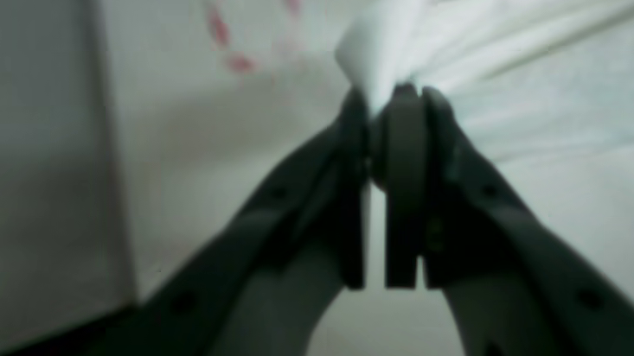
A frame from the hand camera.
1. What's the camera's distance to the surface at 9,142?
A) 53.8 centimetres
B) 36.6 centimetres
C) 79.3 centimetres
A
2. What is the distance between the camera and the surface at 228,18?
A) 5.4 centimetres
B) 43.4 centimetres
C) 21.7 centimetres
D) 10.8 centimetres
B
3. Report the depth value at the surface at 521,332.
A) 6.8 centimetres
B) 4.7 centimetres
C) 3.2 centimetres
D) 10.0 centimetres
A
